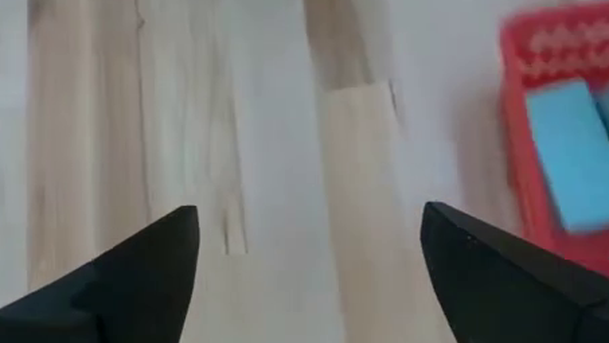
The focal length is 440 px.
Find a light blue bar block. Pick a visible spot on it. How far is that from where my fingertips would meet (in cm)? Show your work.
Where the fingertips would meet: pixel (312, 225), depth ≈ 10.9 cm
Light blue bar block: pixel (588, 186), depth ≈ 17.9 cm
Forward = object depth - fingertip depth = 17.9 - 10.9 = 7.0 cm
Right of the fingertips ≈ 12.2 cm
Down from the fingertips ≈ -0.4 cm
Straight-line distance = √(forward² + right² + down²) = √(7.0² + 12.2² + (-0.4)²) = 14.1 cm
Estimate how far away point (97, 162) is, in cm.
24.8
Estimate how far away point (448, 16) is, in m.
0.221
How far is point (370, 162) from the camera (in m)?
0.217
